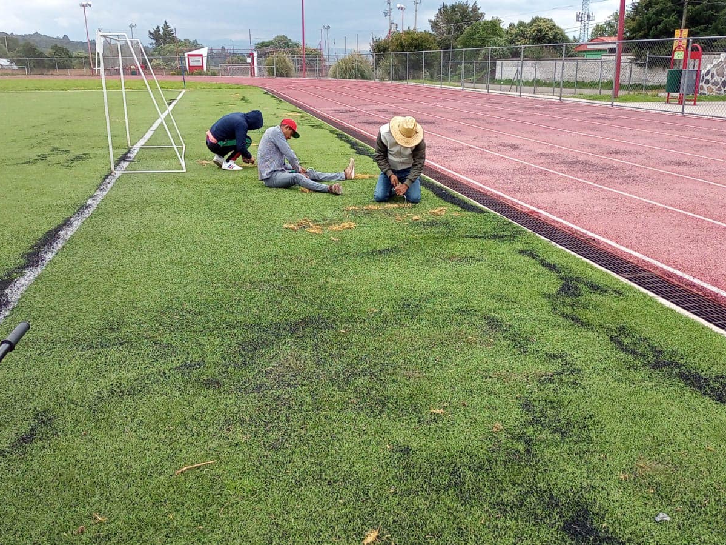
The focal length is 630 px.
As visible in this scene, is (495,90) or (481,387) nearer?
(481,387)

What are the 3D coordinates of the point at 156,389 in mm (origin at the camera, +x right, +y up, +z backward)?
(-1110, -628, -3362)

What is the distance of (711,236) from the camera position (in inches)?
257

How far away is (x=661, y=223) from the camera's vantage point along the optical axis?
275 inches

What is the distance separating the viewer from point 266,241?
6074mm

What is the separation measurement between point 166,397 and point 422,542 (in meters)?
1.60

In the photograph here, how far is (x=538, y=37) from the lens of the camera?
58.4m

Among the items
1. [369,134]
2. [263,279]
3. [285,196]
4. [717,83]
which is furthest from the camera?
[717,83]

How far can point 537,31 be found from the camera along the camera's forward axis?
5870 centimetres

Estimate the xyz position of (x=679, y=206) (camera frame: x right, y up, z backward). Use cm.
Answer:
(387, 81, -773)

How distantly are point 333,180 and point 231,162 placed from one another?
2.08 metres

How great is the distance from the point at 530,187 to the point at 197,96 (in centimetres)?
2222

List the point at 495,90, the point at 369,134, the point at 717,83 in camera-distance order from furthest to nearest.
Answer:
the point at 495,90, the point at 717,83, the point at 369,134

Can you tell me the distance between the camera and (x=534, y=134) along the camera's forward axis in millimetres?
14799

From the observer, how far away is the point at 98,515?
8.05ft

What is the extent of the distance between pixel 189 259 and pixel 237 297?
1.10 meters

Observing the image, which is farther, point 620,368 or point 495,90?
point 495,90

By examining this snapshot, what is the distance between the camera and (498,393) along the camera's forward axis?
11.0 feet

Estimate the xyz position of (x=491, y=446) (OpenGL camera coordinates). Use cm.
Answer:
(60, -80, -292)

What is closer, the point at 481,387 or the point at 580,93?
the point at 481,387

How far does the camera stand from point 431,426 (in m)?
3.07

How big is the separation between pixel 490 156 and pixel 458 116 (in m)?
7.85

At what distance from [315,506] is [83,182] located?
7.55m
